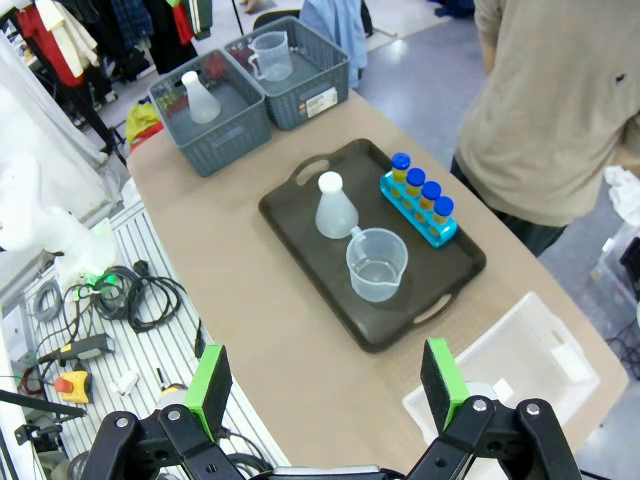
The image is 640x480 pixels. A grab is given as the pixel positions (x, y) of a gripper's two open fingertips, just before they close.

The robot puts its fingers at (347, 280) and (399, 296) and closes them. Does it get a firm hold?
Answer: Yes

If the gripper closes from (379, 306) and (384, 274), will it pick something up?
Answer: Yes

